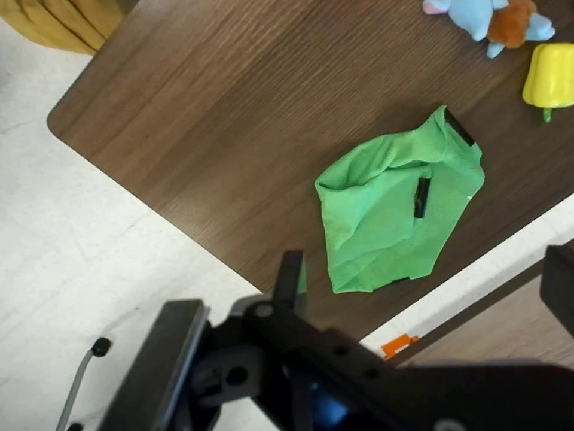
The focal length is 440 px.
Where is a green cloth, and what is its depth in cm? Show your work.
Location: (384, 243)
Edges: (326, 241), (481, 169)
Size in the image = sqrt((481 - 326)^2 + (241 - 169)^2) = 171 px
Physical size: about 18.8 cm
Distance = focal length * physical size / size in the image = 440 * 18.8 / 171 = 48.4 cm
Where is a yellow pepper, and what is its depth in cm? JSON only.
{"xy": [552, 85], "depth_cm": 39.5}
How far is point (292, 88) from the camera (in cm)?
43.5
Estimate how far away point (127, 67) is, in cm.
42.1
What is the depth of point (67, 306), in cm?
143.8
